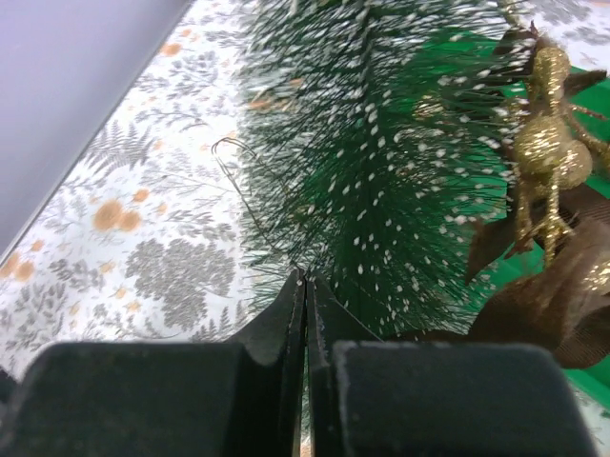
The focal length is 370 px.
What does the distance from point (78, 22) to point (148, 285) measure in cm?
44.3

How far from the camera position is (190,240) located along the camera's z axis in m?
0.459

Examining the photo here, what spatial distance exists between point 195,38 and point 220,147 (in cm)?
23.9

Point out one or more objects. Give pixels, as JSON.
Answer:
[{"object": "thin wire hanger", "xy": [233, 157]}]

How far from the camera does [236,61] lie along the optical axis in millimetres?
560

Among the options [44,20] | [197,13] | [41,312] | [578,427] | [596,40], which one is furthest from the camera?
[197,13]

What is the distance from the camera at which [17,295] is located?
50.3 cm

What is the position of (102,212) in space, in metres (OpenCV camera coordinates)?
(-0.288, -0.028, 0.517)

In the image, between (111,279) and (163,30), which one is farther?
(163,30)

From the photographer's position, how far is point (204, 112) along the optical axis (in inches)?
21.11

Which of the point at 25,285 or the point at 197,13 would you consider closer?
the point at 25,285

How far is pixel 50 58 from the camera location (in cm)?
56.2

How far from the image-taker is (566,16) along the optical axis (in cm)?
43.5

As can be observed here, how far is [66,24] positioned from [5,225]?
0.323 metres

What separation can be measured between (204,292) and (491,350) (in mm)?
420

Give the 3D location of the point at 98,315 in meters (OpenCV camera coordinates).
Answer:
(-0.258, 0.102, 0.454)

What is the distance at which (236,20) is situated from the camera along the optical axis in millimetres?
598

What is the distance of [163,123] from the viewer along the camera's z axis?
1.812 ft
